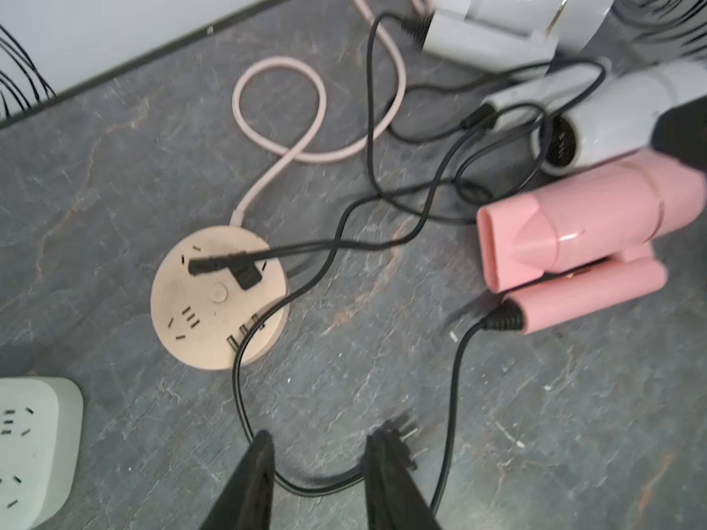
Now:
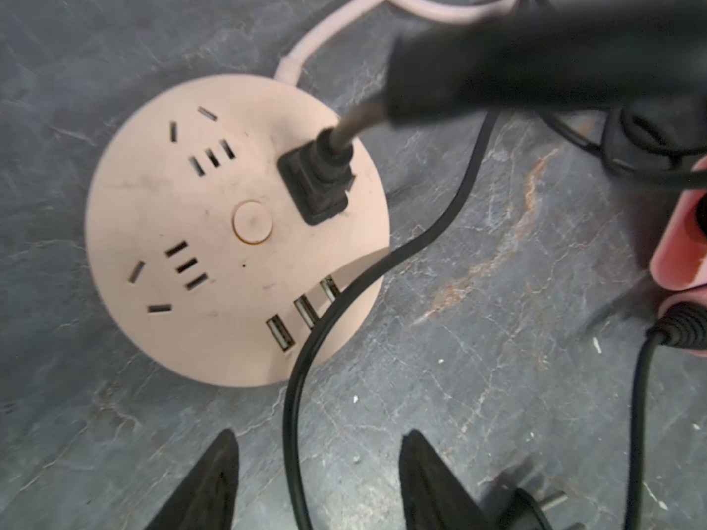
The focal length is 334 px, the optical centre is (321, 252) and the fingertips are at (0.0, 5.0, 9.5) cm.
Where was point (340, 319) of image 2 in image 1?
[261, 333]
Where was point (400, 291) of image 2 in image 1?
[312, 317]
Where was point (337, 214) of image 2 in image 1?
[257, 282]
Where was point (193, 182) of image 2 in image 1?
[191, 279]
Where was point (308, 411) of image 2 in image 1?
[262, 388]
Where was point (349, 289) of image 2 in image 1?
[261, 318]
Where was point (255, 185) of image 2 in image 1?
[218, 276]
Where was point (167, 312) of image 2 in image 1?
[184, 338]
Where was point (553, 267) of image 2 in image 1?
[415, 290]
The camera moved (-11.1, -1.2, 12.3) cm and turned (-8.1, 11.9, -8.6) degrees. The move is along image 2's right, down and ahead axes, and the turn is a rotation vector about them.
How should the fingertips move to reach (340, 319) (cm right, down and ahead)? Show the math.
Match in image 1: (261, 333)
Lens distortion: small
Without the rotation = (261, 333) rotated by (8.1, -11.9, 8.6) degrees = (179, 272)
Shift in x = 179 - 340 = -161 px
Pixels from centre = 179 - 321 = -142 px
Depth = (focal length × move right - pixels from centre × move ahead) / shift = (334 × (-11.1) - (-142) × 12.3) / (-161) = (-3707.4 - (-1746.6)) / (-161) = -1960.8 / (-161) = 12.2 cm
Right of the camera = (x - centre x) × depth / focal length = (340 - 321) × 12.2 / 334 = 0.7 cm
Down from the camera = (y - centre y) × depth / focal length = (319 - 252) × 12.2 / 334 = 2.4 cm
Offset = (right, down, depth) - fingertips = (0.7, 2.4, 12.2) - (0.0, 5.0, 9.5) = (0.7, -2.6, 2.7) cm
Between the fingers? no
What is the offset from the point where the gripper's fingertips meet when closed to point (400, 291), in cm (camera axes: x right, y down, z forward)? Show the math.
Match in image 1: (312, 317)
Lens distortion: small
Without the rotation = (312, 317) rotated by (8.1, -11.9, 8.6) degrees = (236, 263)
Shift in x = 236 - 400 = -164 px
Pixels from centre = 236 - 321 = -85 px
Depth = (focal length × move right - pixels from centre × move ahead) / shift = (334 × (-11.1) - (-85) × 12.3) / (-164) = (-3707.4 - (-1045.5)) / (-164) = -2661.9 / (-164) = 16.2 cm
Right of the camera ≈ 3.8 cm
Down from the camera ≈ 1.7 cm
Offset = (right, down, depth) - fingertips = (3.8, 1.7, 16.2) - (0.0, 5.0, 9.5) = (3.8, -3.3, 6.7) cm
Between the fingers? no
